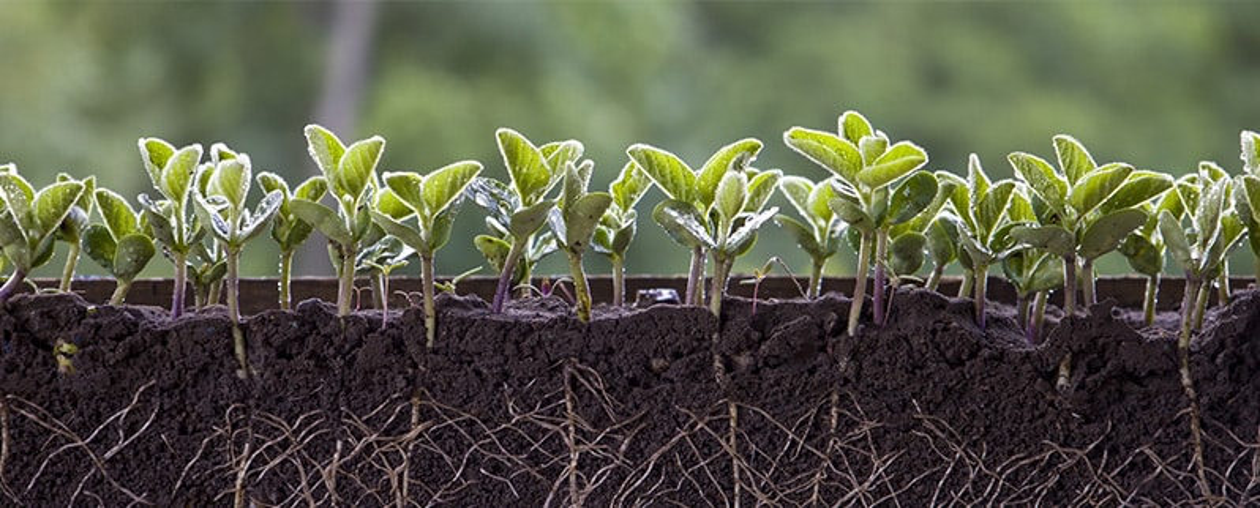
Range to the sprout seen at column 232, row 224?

86.5cm

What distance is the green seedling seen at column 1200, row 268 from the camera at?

87.8cm

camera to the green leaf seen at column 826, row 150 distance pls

84.4cm

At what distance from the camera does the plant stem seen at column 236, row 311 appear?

86.6cm

